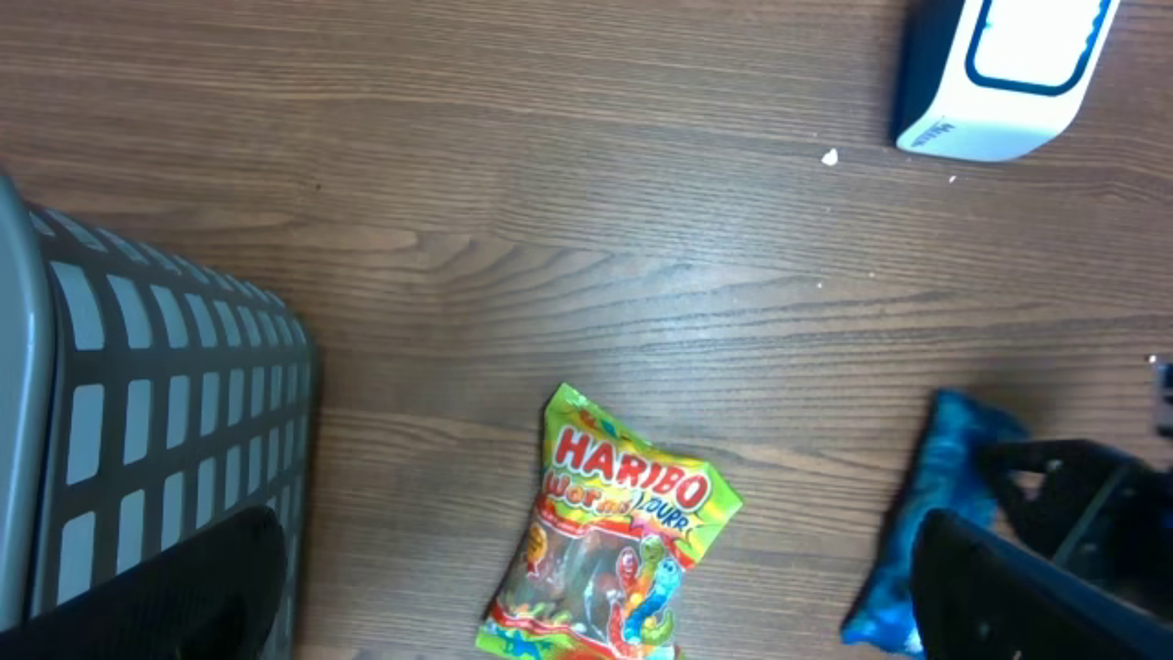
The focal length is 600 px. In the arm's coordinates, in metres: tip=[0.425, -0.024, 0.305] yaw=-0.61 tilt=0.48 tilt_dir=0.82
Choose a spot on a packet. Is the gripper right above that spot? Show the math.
Packet: at (636, 505)
Going straight down, the gripper lands at: (557, 390)
Offset right in the picture ≈ 0.050 m
Offset up in the picture ≈ -0.069 m
Picture right, in the arm's axes = (cos(yaw), sin(yaw)) = (cos(-0.61), sin(-0.61)) = (0.820, -0.573)
Picture up, in the arm's axes = (-sin(yaw), cos(yaw)) = (0.573, 0.820)
Move = offset right * picture right + offset up * picture up = 0.050 * (0.820, -0.573) + (-0.069) * (0.573, 0.820) = (0.001, -0.085) m
Target = tip + move = (0.425, -0.024) + (0.001, -0.085) = (0.426, -0.109) m
Distance to move = sqrt(0.001^2 + (-0.085)^2) = 0.085 m
Lined up (within 0.02 m)? 0.085 >= 0.02, so no
